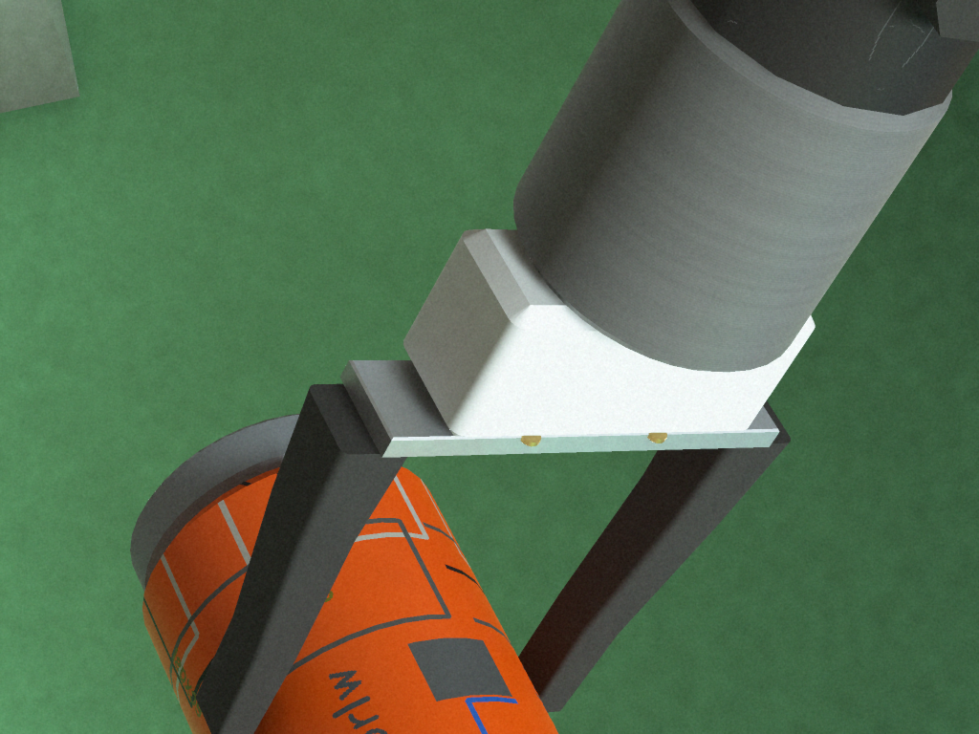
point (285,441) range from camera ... 691mm
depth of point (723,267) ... 550mm
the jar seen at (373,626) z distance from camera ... 653mm
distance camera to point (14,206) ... 1898mm
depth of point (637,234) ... 551mm
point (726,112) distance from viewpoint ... 531mm
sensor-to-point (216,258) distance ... 1885mm
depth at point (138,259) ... 1885mm
